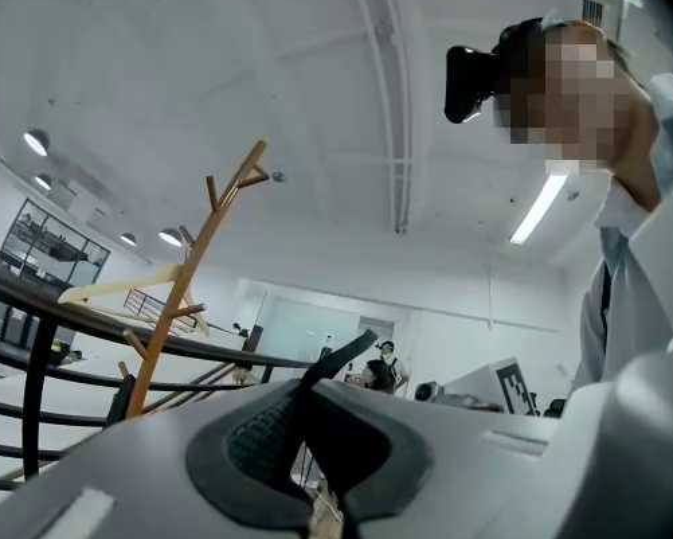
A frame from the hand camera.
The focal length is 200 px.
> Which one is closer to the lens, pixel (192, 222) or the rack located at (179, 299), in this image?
the rack located at (179, 299)
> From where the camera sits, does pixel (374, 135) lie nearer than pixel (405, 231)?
yes
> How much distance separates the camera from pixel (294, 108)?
2.03 meters
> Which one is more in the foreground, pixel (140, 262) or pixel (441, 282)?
pixel (441, 282)
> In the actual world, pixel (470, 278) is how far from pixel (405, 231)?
1.29 meters
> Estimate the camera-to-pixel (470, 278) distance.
2.91 meters
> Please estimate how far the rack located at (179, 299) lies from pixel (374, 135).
2.63 meters
